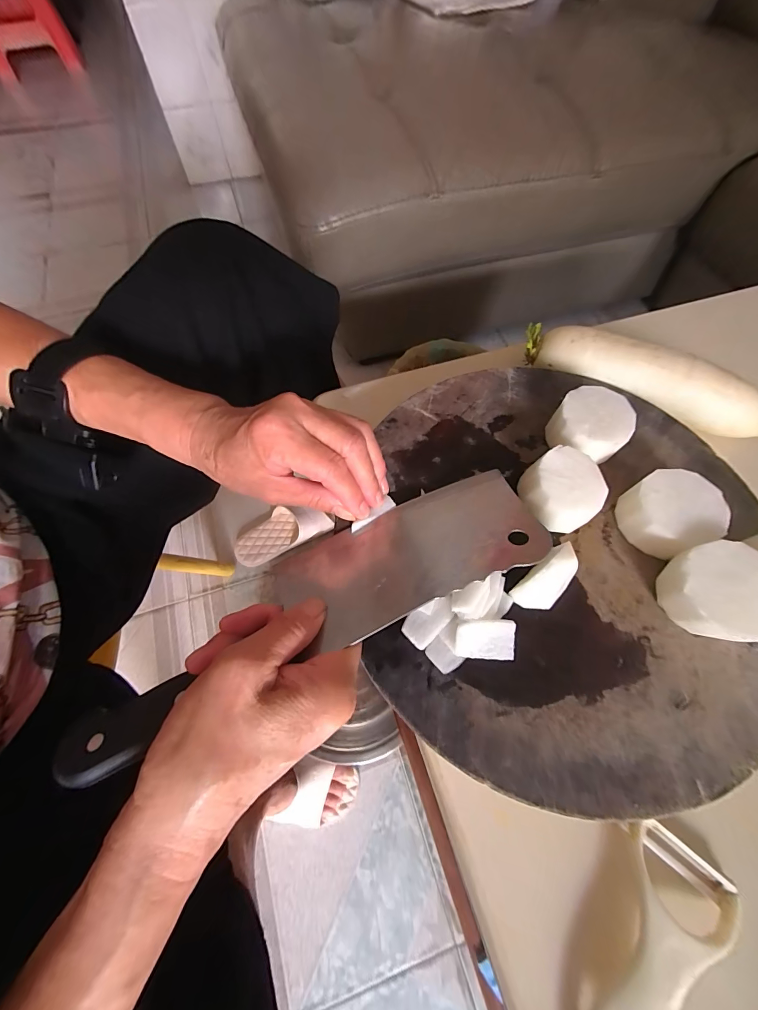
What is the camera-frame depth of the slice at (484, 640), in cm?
21.9
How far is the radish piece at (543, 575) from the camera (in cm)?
22.3
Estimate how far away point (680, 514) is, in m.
0.23
